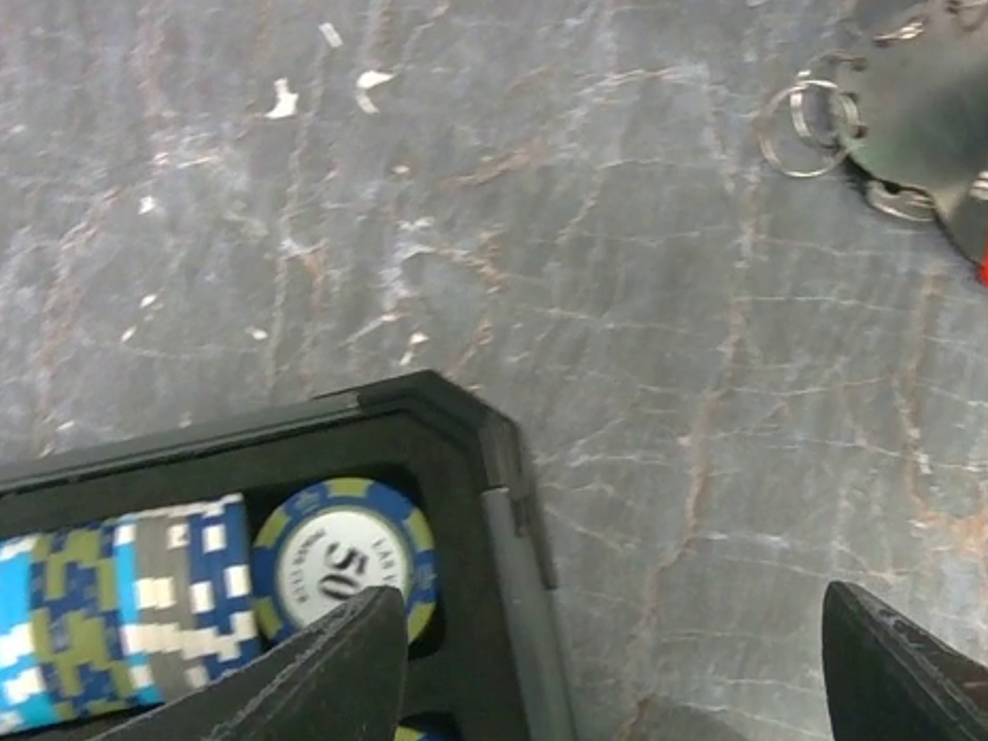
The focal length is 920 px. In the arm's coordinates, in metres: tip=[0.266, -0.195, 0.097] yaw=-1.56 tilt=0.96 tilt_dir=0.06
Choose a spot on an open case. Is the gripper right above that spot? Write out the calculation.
Open case: pixel (494, 434)
Where the gripper would land: (640, 587)
Gap right in the picture ≈ -0.026 m
Gap up in the picture ≈ 0.032 m
Picture right, in the arm's axes = (cos(yaw), sin(yaw)) = (cos(-1.56), sin(-1.56)) = (0.011, -1.000)
Picture up, in the arm's axes = (-sin(yaw), cos(yaw)) = (1.000, 0.011)
Move = gap right · picture right + gap up · picture up = -0.026 · (0.011, -1.000) + 0.032 · (1.000, 0.011) = (0.032, 0.026) m
New position = tip + move = (0.266, -0.195) + (0.032, 0.026) = (0.298, -0.169) m
Distance to move = √(0.032² + 0.026²) = 0.041 m
Lined up (within 0.02 m)? 0.041 ≥ 0.02, so no
